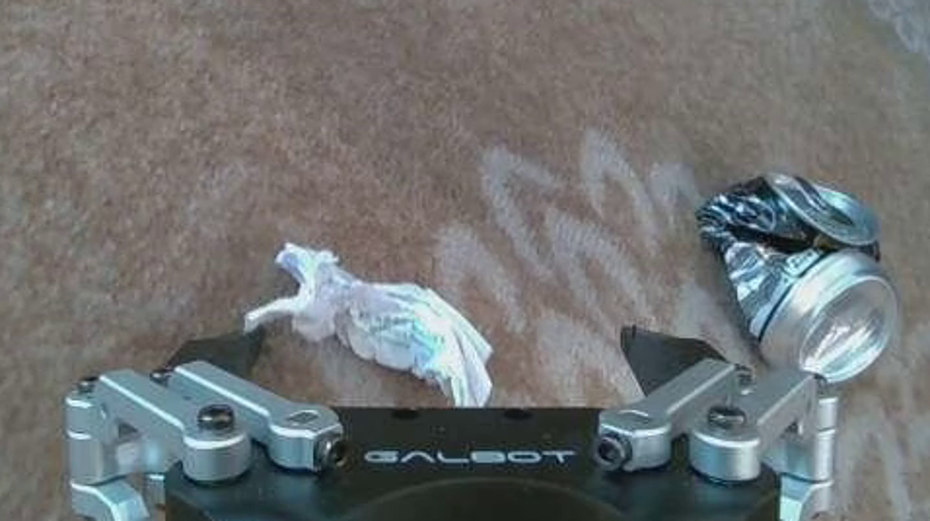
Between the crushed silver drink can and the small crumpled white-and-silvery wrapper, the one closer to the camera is the small crumpled white-and-silvery wrapper.
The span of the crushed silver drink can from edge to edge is 67 millimeters.
